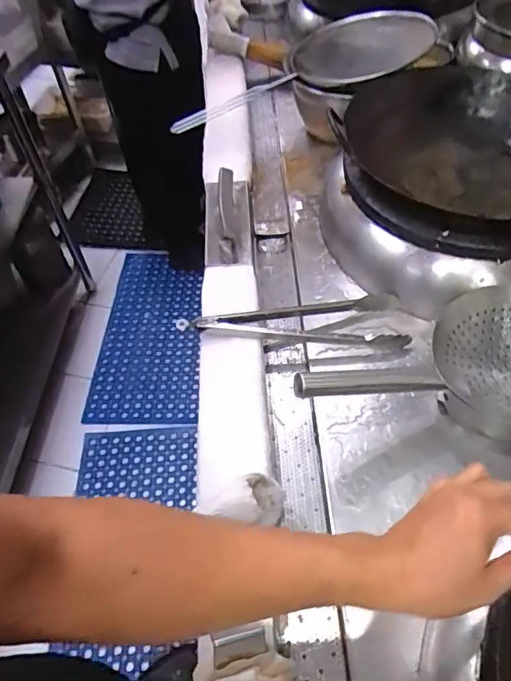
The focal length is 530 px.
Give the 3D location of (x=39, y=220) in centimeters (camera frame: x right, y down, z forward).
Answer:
(-66.4, -37.1, 169.9)

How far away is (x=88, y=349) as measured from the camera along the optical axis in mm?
1920

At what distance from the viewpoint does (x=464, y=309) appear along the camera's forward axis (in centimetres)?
77.7

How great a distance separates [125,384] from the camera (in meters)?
1.793

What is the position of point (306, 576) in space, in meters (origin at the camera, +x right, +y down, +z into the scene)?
(0.036, 0.164, 0.368)

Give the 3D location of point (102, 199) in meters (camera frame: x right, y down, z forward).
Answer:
(-0.680, -0.634, 2.446)

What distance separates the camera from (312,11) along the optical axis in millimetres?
1414

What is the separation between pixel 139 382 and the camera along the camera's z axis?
1.795 m

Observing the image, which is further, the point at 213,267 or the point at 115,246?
the point at 115,246

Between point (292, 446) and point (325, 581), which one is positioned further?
point (292, 446)

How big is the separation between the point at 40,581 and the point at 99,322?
1738 mm

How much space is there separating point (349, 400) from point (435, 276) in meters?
0.256

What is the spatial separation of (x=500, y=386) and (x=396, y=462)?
0.186 meters

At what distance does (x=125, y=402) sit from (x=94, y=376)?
162 mm

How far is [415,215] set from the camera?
2.707 feet

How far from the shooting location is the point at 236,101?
1.068m

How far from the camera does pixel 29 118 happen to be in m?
2.275

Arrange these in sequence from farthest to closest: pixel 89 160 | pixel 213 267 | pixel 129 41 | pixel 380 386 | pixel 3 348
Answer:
pixel 89 160 → pixel 3 348 → pixel 129 41 → pixel 213 267 → pixel 380 386

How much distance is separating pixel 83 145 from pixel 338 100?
1776mm

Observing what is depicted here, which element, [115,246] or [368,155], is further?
[115,246]

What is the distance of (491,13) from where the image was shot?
1183mm

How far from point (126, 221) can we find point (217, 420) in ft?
5.835

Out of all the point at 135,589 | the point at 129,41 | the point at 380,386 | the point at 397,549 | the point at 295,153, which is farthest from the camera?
the point at 129,41
